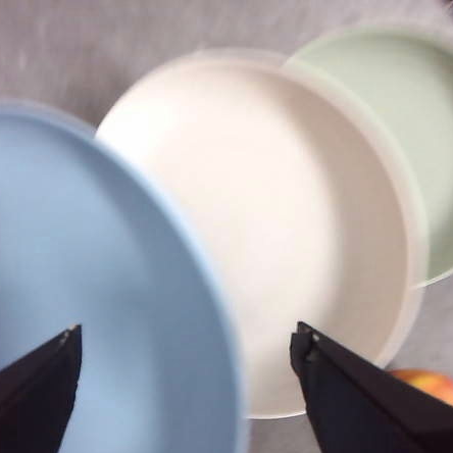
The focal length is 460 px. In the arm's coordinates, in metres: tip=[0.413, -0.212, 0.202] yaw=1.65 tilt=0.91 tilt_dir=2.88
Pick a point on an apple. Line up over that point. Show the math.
Apple: at (433, 383)
Spot straight below the gripper: (109, 392)
Offset right in the picture ≈ 0.250 m
Offset up in the picture ≈ 0.029 m
Picture right, in the arm's axes = (cos(yaw), sin(yaw)) = (cos(1.65), sin(1.65)) = (-0.079, 0.997)
Picture up, in the arm's axes = (-sin(yaw), cos(yaw)) = (-0.997, -0.079)
Move = offset right × picture right + offset up × picture up = 0.250 × (-0.079, 0.997) + 0.029 × (-0.997, -0.079) = (-0.049, 0.247) m
Goal = tip + move = (0.413, -0.212) + (-0.049, 0.247) = (0.364, 0.035) m
Distance to move = √((-0.049)² + 0.247²) = 0.252 m
Lined up before moving (within 0.02 m)? 0.252 ≥ 0.02, so no
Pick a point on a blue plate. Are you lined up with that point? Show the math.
Blue plate: at (15, 232)
Spot straight below the gripper: (109, 392)
Offset right in the picture ≈ -0.051 m
Offset up in the picture ≈ 0.066 m
Picture right, in the arm's axes = (cos(yaw), sin(yaw)) = (cos(1.65), sin(1.65)) = (-0.079, 0.997)
Picture up, in the arm's axes = (-sin(yaw), cos(yaw)) = (-0.997, -0.079)
Move = offset right × picture right + offset up × picture up = -0.051 × (-0.079, 0.997) + 0.066 × (-0.997, -0.079) = (-0.062, -0.056) m
Goal = tip + move = (0.413, -0.212) + (-0.062, -0.056) = (0.351, -0.268) m
Distance to move = √((-0.062)² + (-0.056)²) = 0.084 m
Lined up (within 0.02 m)? 0.084 ≥ 0.02, so no
